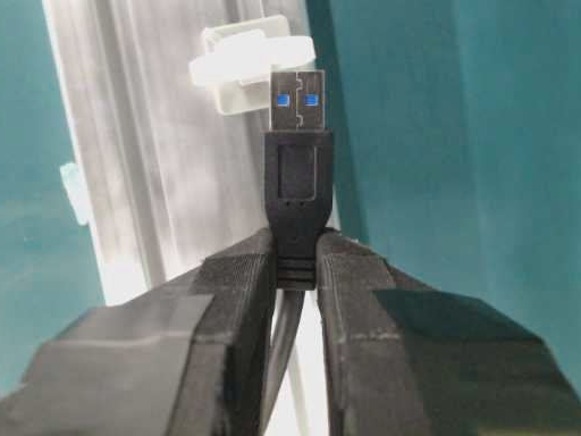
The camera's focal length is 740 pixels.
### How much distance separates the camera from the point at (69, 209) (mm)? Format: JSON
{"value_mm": 203}

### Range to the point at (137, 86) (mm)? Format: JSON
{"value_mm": 180}

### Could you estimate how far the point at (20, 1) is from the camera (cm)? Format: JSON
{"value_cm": 19.5}

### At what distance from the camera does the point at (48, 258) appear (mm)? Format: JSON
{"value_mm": 204}

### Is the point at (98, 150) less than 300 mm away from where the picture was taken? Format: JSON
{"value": true}

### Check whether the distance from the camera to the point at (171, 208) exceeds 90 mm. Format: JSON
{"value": true}

